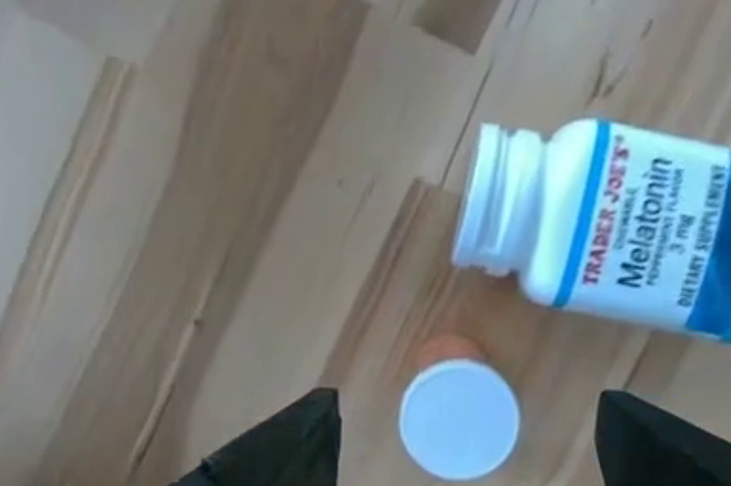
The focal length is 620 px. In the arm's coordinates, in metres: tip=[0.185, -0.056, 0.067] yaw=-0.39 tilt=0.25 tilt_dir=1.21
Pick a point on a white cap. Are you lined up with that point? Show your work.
White cap: pixel (462, 403)
Going straight down, the gripper lands at: (470, 378)
Error right in the image ~ -0.002 m
Error up in the image ~ -0.006 m
Image right, in the arm's axes = (cos(yaw), sin(yaw)) = (cos(-0.39), sin(-0.39)) = (0.925, -0.380)
Image up, in the arm's axes = (-sin(yaw), cos(yaw)) = (0.380, 0.925)
Move = error right * image right + error up * image up = -0.002 * (0.925, -0.380) + (-0.006) * (0.380, 0.925) = (-0.004, -0.005) m
New position = tip + move = (0.185, -0.056) + (-0.004, -0.005) = (0.181, -0.061) m
Distance to move = sqrt((-0.004)**2 + (-0.005)**2) = 0.006 m
Lined up (within 0.02 m)? 0.006 < 0.02, so yes
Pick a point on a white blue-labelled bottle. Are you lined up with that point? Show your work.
White blue-labelled bottle: pixel (638, 221)
Going straight down, the gripper lands at: (470, 378)
Error right in the image ~ 0.041 m
Error up in the image ~ 0.037 m
Image right, in the arm's axes = (cos(yaw), sin(yaw)) = (cos(-0.39), sin(-0.39)) = (0.925, -0.380)
Image up, in the arm's axes = (-sin(yaw), cos(yaw)) = (0.380, 0.925)
Move = error right * image right + error up * image up = 0.041 * (0.925, -0.380) + 0.037 * (0.380, 0.925) = (0.052, 0.019) m
New position = tip + move = (0.185, -0.056) + (0.052, 0.019) = (0.237, -0.037) m
Distance to move = sqrt(0.052**2 + 0.019**2) = 0.055 m
Lined up (within 0.02 m)? 0.055 >= 0.02, so no
